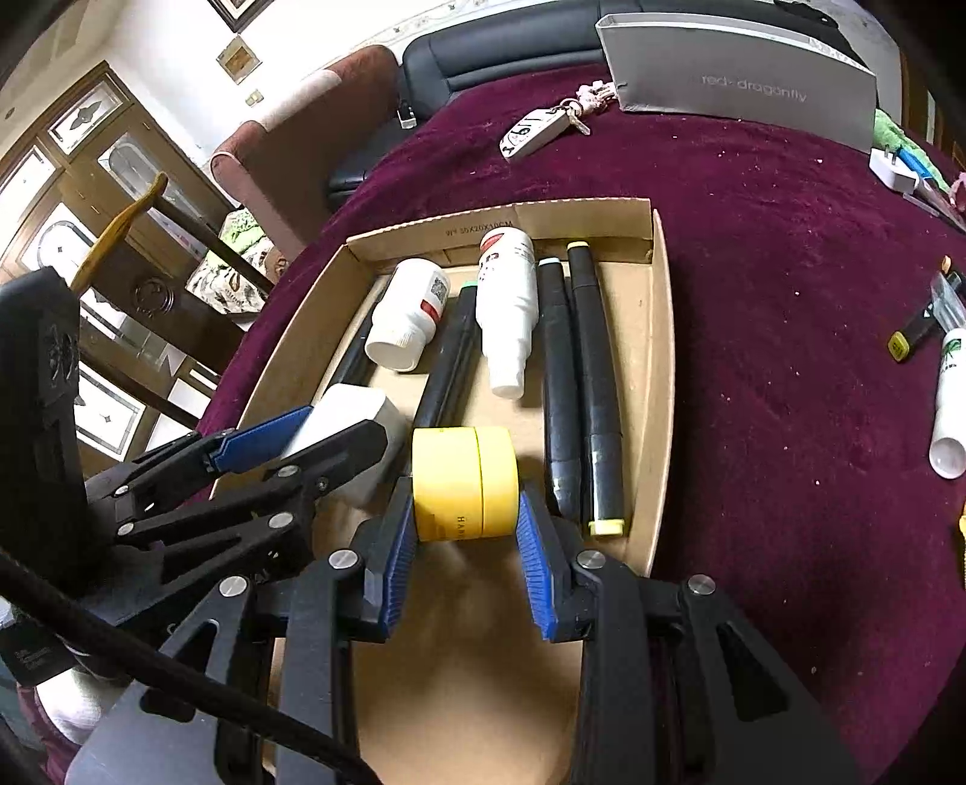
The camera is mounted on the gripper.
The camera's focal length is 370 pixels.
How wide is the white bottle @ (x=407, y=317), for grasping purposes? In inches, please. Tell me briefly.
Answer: The true width of the white bottle @ (x=407, y=317) is 1.2 inches.
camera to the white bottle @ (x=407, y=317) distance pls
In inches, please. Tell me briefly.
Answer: From the lens, the white bottle @ (x=407, y=317) is about 7.1 inches away.
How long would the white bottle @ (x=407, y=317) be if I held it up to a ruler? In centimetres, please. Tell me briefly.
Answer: In the real world, the longest dimension of the white bottle @ (x=407, y=317) is about 6.1 centimetres.
